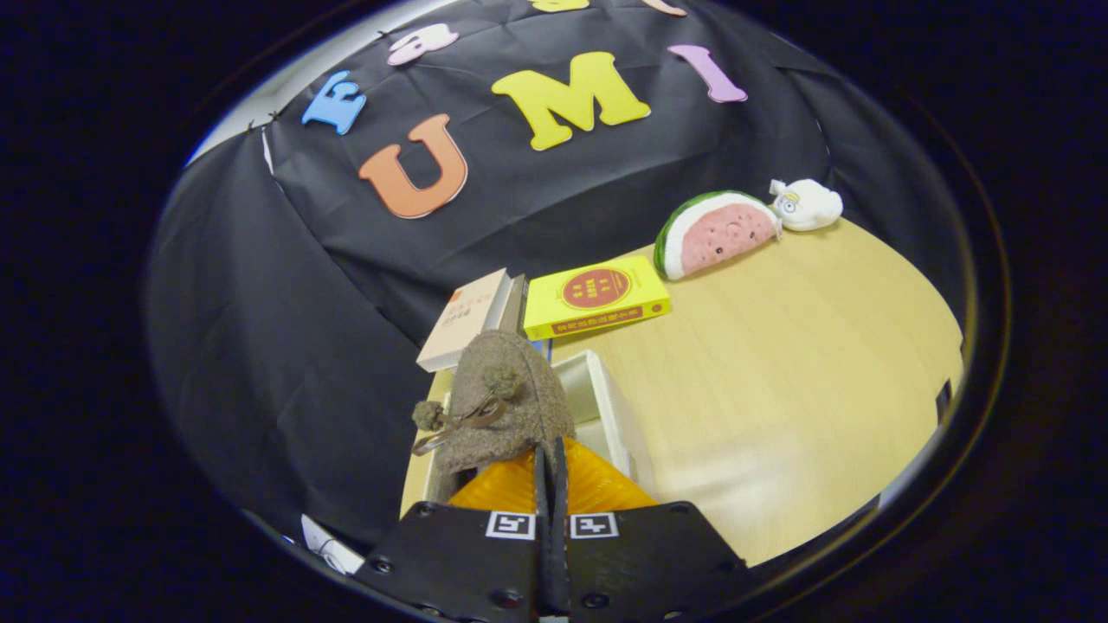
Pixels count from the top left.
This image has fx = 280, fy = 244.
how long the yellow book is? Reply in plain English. 273 mm or so.
